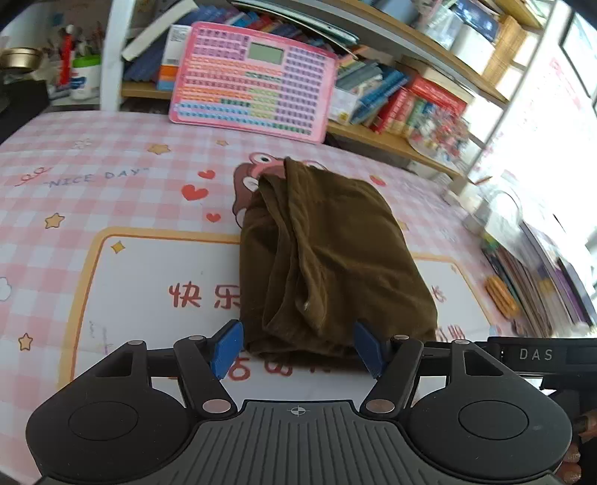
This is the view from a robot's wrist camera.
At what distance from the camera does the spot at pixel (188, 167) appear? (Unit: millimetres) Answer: 350 mm
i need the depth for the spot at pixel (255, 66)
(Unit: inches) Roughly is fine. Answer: 17 in
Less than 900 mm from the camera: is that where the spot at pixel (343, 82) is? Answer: yes
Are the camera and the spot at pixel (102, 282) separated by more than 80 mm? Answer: yes
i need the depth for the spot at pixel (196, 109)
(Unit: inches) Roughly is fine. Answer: 17 in
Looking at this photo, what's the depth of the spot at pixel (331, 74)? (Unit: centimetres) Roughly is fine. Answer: 49 cm
